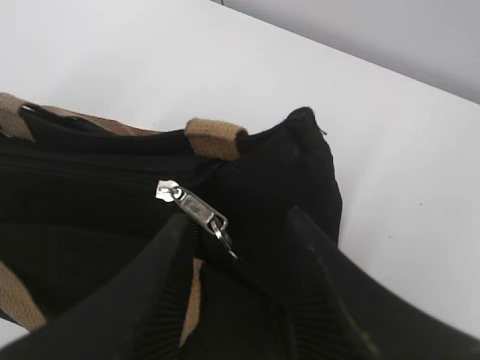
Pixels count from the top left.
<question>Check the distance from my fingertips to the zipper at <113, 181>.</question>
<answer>6.3 centimetres</answer>
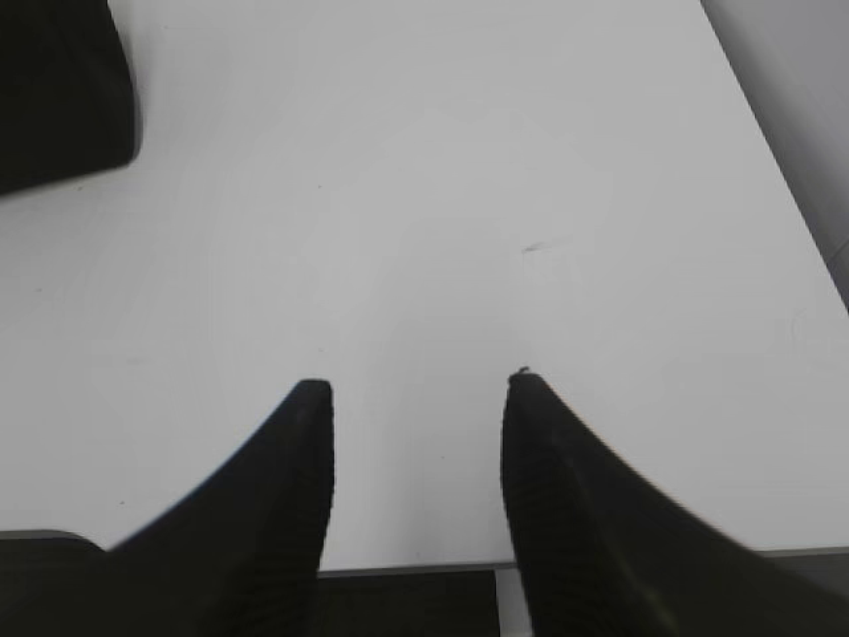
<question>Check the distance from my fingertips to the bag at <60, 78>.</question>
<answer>33.8 centimetres</answer>
